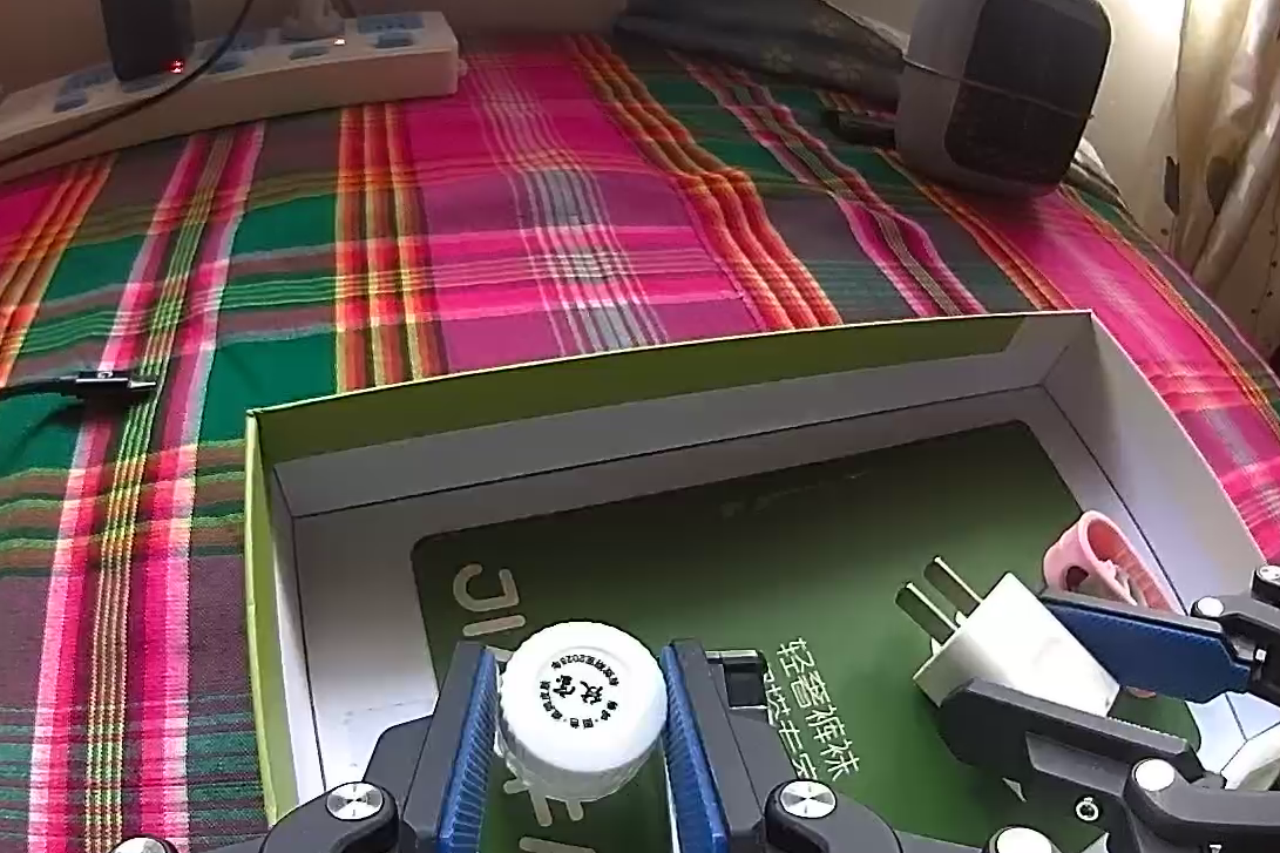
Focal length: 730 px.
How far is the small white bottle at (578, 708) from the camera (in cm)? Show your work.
Real span ≈ 2.9 cm
Endpoints: (525, 642), (633, 777)
Span in the image = √((633 − 525)² + (777 − 642)²) = 173 px
Depth = focal length × real span ÷ span in the image = 730 × 2.9 ÷ 173 = 12.2 cm
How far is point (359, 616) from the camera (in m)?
0.14
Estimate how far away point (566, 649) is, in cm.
12.3
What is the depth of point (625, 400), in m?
0.16
